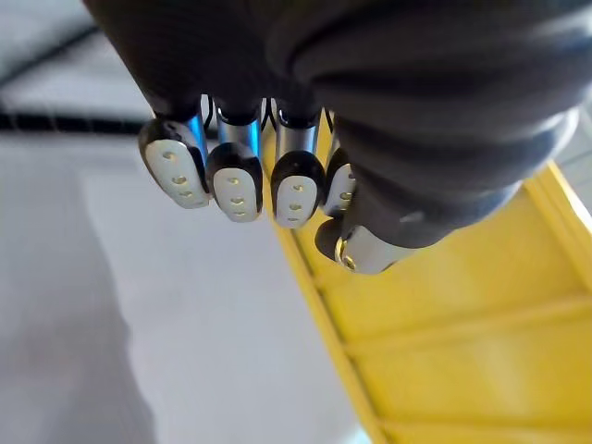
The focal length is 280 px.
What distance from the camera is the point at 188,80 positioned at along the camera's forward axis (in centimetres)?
7.3

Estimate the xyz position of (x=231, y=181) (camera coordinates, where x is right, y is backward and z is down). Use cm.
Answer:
(-2.8, -11.1, -2.0)

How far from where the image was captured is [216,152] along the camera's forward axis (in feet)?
0.35

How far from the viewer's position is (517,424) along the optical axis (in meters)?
0.24

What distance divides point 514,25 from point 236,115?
9.9 centimetres

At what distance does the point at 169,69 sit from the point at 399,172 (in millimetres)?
61

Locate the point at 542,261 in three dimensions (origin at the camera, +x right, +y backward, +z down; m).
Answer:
(0.183, -0.213, 0.023)

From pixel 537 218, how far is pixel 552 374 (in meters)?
0.13

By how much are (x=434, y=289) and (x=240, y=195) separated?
22.1 centimetres

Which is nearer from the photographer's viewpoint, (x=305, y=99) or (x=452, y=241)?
(x=305, y=99)

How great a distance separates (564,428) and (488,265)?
0.469ft

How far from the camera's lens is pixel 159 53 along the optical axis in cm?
6.5

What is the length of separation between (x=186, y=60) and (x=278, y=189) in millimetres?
55

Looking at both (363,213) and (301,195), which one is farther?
(301,195)

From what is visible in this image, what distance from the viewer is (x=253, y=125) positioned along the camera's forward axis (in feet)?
0.42

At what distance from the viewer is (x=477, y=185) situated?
0.198ft

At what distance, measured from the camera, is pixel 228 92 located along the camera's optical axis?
0.248ft

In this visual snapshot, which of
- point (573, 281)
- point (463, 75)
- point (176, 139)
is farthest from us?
point (573, 281)

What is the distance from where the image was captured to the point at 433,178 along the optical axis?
0.201ft

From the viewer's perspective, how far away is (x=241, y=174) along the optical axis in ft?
0.36

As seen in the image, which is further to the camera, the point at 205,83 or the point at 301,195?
the point at 301,195

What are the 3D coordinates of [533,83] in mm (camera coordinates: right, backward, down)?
(37, -45, -24)

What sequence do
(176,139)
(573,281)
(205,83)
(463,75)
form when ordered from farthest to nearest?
(573,281), (176,139), (205,83), (463,75)
